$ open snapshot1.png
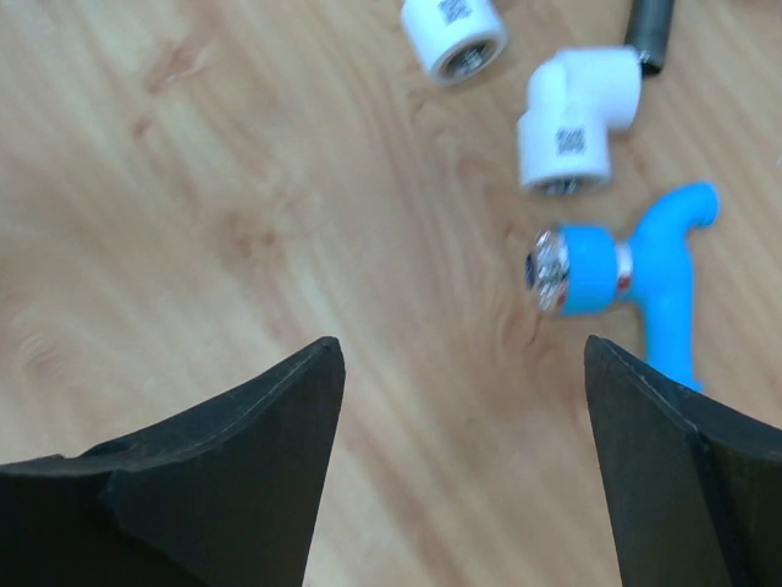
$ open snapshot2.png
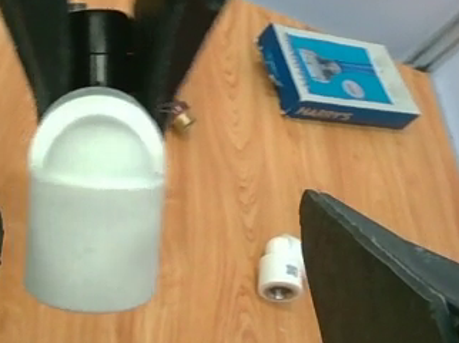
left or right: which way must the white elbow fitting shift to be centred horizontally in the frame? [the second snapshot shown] Right
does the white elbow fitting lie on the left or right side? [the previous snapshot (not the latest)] Right
